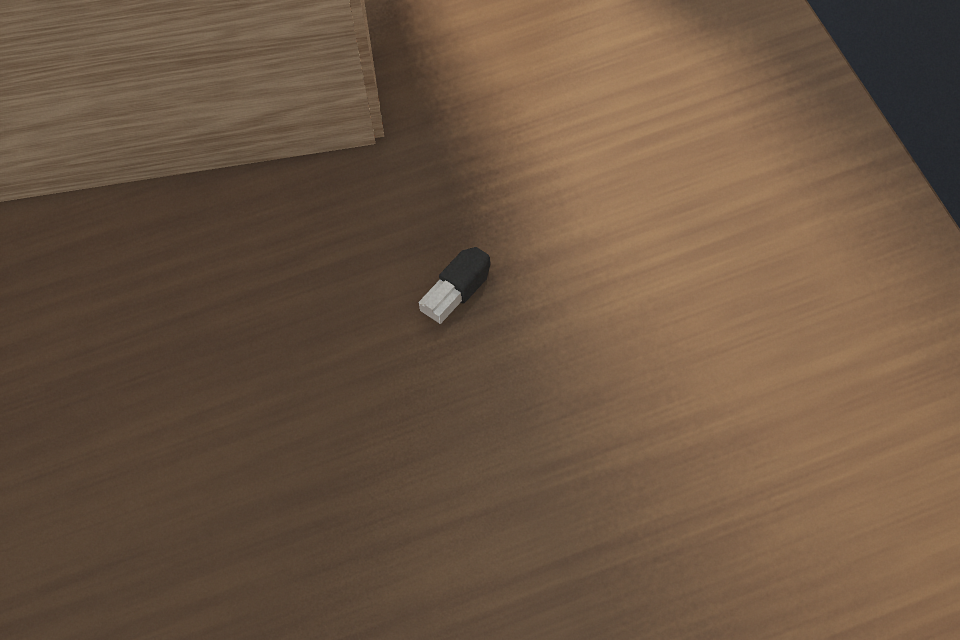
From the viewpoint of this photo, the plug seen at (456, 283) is 26.9 in away.
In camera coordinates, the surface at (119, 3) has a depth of 25.2 in.
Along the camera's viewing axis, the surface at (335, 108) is 28.1 in out.
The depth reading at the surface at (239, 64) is 26.8 in.
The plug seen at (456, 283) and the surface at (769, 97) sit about 7.1 in from each other.
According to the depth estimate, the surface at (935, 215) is 27.7 in from the camera.
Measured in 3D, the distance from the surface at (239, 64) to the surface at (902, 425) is 12.4 in.
